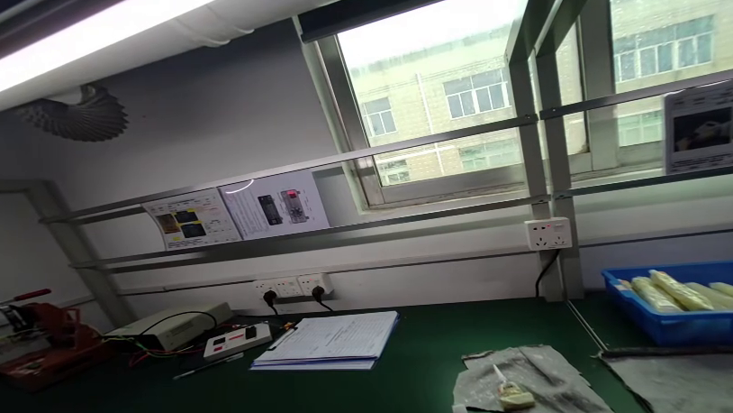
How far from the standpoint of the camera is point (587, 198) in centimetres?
68.1

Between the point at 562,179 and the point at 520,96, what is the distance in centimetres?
23.9

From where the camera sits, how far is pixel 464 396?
1.214 feet

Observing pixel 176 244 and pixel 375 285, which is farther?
pixel 176 244

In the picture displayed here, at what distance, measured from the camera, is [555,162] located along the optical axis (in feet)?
1.869

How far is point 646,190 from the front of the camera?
0.608 metres

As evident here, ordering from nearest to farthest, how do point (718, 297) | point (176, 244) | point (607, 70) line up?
point (718, 297) < point (607, 70) < point (176, 244)

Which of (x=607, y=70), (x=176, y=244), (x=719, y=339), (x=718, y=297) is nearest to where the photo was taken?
(x=719, y=339)

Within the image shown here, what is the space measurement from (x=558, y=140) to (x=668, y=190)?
1.156 ft

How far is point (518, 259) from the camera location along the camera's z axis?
2.371 feet

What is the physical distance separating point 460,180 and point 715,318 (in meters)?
0.635

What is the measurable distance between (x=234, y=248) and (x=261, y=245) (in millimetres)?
110

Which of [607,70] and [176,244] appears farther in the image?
[176,244]

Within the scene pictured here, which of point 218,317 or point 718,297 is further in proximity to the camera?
point 218,317

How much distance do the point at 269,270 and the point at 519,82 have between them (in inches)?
37.93

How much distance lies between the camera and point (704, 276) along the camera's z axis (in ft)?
1.518

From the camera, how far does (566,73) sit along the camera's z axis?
714 mm

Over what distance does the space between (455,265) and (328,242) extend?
1.275 ft

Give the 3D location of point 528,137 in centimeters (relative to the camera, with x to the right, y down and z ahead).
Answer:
(34.2, -19.3, 57.8)

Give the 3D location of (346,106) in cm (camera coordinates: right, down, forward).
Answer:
(-4.3, -35.6, 86.3)

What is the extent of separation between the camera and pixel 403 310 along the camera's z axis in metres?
0.838

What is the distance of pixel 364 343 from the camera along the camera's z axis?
61.4 cm

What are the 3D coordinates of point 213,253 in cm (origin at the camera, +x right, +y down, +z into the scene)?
(-49.3, 21.4, 101.0)
